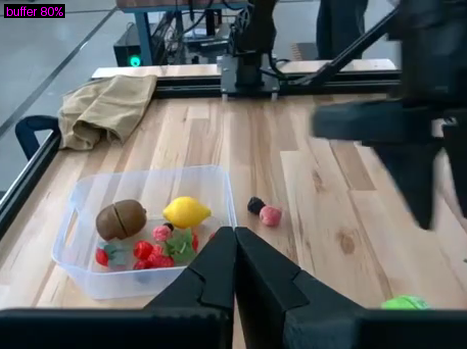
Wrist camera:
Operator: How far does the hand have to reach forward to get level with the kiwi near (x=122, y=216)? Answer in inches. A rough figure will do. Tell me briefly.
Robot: Estimated 11 inches.
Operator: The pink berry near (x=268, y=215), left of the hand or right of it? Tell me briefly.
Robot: That's right.
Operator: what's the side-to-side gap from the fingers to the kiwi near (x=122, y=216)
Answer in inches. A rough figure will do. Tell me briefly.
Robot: Looks like 5 inches to the left.
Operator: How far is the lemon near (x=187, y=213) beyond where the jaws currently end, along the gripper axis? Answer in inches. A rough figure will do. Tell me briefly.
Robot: About 12 inches along the axis.
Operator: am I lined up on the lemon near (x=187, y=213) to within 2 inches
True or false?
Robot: false
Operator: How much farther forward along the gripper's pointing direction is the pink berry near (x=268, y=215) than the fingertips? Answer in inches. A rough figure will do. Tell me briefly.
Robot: Something like 13 inches.
